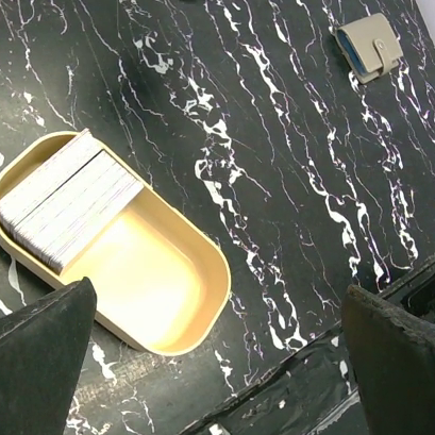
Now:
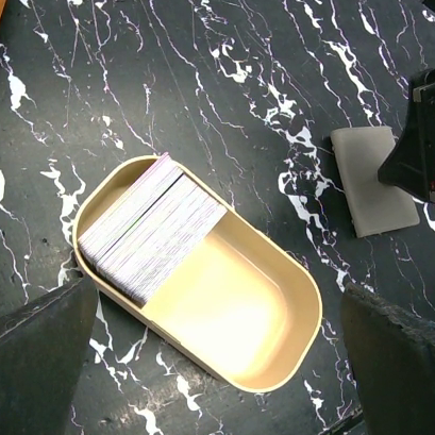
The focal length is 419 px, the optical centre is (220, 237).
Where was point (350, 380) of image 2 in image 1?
[257, 350]
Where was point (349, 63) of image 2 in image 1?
[263, 65]
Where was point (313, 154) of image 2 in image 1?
[228, 145]
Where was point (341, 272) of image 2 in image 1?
[251, 253]
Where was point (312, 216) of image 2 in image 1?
[225, 201]
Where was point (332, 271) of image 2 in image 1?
[242, 252]
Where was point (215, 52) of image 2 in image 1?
[138, 43]
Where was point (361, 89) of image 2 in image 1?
[273, 90]
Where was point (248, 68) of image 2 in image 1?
[169, 61]
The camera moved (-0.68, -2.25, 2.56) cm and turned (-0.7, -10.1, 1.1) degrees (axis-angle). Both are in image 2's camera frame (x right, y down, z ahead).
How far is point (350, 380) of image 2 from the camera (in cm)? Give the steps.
Same point in image 1: (257, 350)
Lens distortion: small
Corrected for the turn = (257, 350) rotated by (0.7, 10.1, -1.1) degrees = (335, 347)
Disparity in y = 347 - 380 = -33 px
Pixels from centre = 347 - 237 = 110 px
Depth = (focal length · move down - pixels from centre · move ahead) / disparity = (419 · (-2.25) - 110 · 2.56) / (-33) = (-942.75 - 281.6) / (-33) = -1224.35 / (-33) = 37.1 cm
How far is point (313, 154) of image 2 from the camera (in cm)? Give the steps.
Same point in image 1: (228, 145)
Lens distortion: small
Corrected for the turn = (228, 145) rotated by (0.7, 10.1, -1.1) degrees = (301, 137)
Disparity in y = 137 - 154 = -17 px
Pixels from centre = 137 - 237 = -100 px
Depth = (focal length · move down - pixels from centre · move ahead) / disparity = (419 · (-2.25) - (-100) · 2.56) / (-17) = (-942.75 - (-256)) / (-17) = -686.75 / (-17) = 40.4 cm
